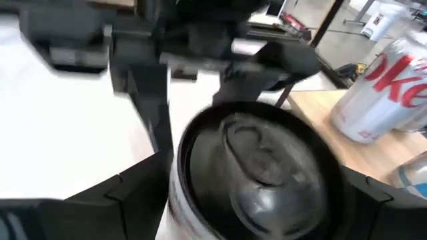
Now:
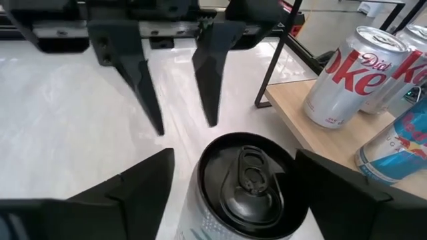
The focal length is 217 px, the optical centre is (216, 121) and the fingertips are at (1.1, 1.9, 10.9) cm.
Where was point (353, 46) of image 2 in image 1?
[404, 51]
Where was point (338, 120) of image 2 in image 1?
[373, 134]
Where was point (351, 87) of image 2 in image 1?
[396, 97]
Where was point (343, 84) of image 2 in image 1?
[387, 93]
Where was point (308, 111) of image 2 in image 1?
[337, 122]
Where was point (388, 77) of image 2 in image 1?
out of view
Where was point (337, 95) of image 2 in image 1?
[377, 106]
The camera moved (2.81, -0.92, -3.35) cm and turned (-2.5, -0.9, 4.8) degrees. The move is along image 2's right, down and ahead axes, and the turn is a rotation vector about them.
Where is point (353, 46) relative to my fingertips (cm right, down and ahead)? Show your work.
Same point in image 1: (404, 51)
Lens distortion: small
Without the rotation = (404, 51) rotated by (2.5, 0.9, -4.8) degrees = (406, 23)
Disparity in x = 406 − 353 = 53 px
Pixels from centre = 406 − 216 = 190 px
Depth = (focal length × move right − pixels from centre × move ahead) / disparity = (217 × 2.81 − 190 × (-3.35)) / 53 = (609.77 − (-636.5)) / 53 = 1246.27 / 53 = 23.5 cm
Right of the camera ≈ 14.9 cm
Down from the camera ≈ -8.3 cm
Offset = (right, down, depth) − fingertips = (14.9, -8.3, 23.5) − (1.1, 1.9, 10.9) = (13.8, -10.2, 12.6) cm
Between the fingers? no
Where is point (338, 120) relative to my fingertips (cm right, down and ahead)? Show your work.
Same point in image 1: (373, 134)
Lens distortion: small
Without the rotation = (373, 134) rotated by (2.5, 0.9, -4.8) degrees = (378, 111)
Disparity in x = 378 − 338 = 40 px
Pixels from centre = 378 − 216 = 162 px
Depth = (focal length × move right − pixels from centre × move ahead) / disparity = (217 × 2.81 − 162 × (-3.35)) / 40 = (609.77 − (-542.7)) / 40 = 1152.47 / 40 = 28.8 cm
Right of the camera = (x − centre x) × depth / focal length = (338 − 216) × 28.8 / 217 = 16.2 cm
Down from the camera = (y − centre y) × depth / focal length = (120 − 121) × 28.8 / 217 = -0.1 cm
Offset = (right, down, depth) − fingertips = (16.2, -0.1, 28.8) − (1.1, 1.9, 10.9) = (15.1, -2.0, 17.9) cm
Between the fingers? no
